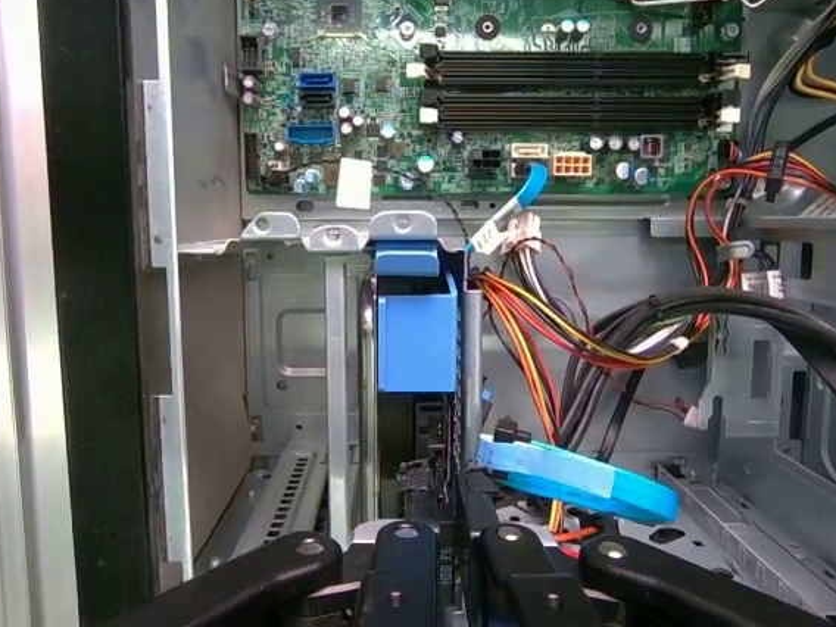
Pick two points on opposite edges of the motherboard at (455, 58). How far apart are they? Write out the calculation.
Real span ≈ 23.7 cm
Edge pixels: (240, 58), (741, 58)
Span in the image = 741 - 240 = 501 px
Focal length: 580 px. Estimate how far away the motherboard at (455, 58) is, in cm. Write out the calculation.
Distance = focal length × real span / span in the image = 580 × 23.7 / 501 = 27.4 cm
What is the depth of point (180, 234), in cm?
14.6
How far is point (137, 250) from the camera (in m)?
0.139
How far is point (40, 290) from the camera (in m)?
0.314
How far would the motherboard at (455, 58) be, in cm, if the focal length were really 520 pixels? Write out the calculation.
Distance = focal length × real span / span in the image = 520 × 23.7 / 501 = 24.6 cm
